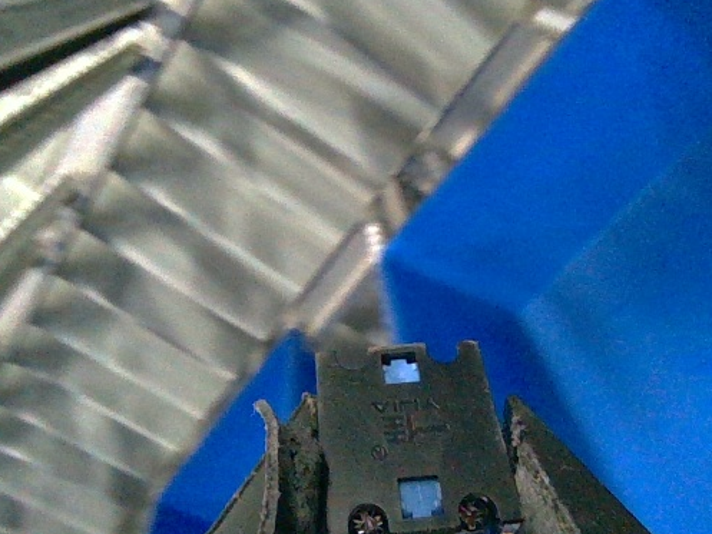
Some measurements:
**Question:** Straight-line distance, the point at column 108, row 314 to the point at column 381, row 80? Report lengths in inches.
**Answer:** Best guess: 27.3 inches.

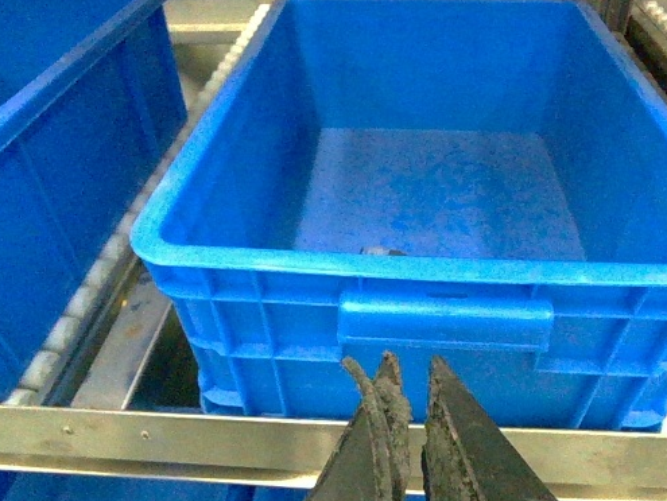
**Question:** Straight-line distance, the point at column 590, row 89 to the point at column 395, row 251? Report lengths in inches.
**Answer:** Best guess: 9.8 inches.

